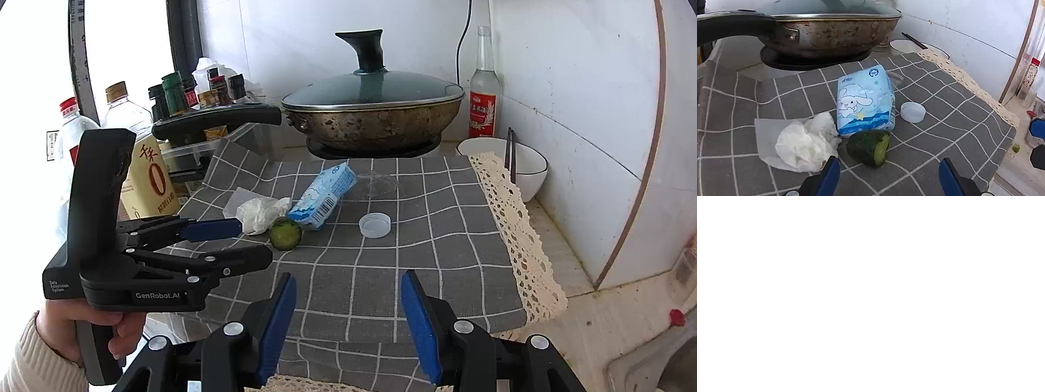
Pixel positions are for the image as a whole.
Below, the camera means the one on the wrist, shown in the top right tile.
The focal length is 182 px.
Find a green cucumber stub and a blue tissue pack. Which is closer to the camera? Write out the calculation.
Green cucumber stub: pixel (869, 147), depth ≈ 14.0 cm
Blue tissue pack: pixel (863, 100), depth ≈ 18.4 cm
Compare the depths: 14.0 < 18.4
Answer: green cucumber stub
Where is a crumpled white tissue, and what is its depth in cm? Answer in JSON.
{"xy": [804, 144], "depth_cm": 14.0}
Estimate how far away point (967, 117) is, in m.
0.224
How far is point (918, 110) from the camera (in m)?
0.224
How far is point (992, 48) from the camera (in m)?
0.349
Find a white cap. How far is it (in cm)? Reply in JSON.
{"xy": [912, 112], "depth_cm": 22.1}
